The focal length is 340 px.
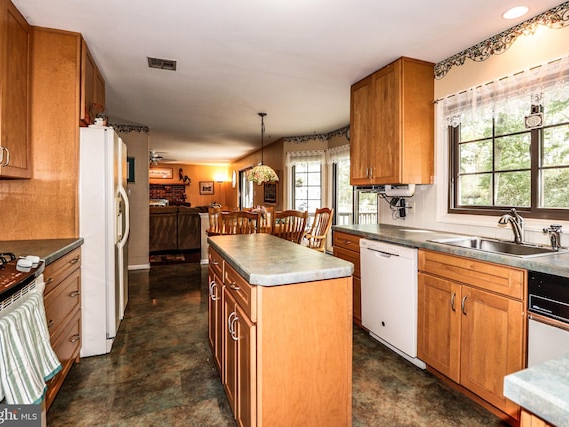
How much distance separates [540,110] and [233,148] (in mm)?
6675

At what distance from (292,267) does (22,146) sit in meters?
2.08

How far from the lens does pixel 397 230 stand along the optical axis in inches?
117

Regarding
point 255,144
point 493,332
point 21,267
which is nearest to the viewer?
point 21,267

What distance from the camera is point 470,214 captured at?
105 inches

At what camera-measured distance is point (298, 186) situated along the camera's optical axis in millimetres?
6597

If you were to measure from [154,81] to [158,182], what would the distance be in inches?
359

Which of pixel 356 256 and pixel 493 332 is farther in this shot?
pixel 356 256

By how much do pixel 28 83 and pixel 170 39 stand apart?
1023 millimetres

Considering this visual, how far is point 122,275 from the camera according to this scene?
3097 millimetres

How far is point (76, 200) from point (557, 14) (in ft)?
11.4

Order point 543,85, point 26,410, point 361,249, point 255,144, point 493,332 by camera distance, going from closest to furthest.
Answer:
point 26,410
point 493,332
point 543,85
point 361,249
point 255,144

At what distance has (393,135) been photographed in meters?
2.90

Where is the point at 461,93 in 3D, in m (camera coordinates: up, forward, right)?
(0.96, 2.66, 1.42)

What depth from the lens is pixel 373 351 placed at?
8.51ft

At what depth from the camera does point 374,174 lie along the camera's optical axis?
3.18m

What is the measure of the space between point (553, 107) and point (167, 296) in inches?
158

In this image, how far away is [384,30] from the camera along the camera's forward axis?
7.79ft

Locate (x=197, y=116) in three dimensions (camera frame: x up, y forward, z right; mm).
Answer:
(1419, 4940, -1271)

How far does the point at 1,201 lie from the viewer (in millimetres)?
2407

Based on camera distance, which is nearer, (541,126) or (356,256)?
(541,126)

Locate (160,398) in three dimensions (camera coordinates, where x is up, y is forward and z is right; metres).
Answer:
(-1.10, 2.02, -0.74)

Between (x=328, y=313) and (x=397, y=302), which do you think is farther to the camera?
(x=397, y=302)
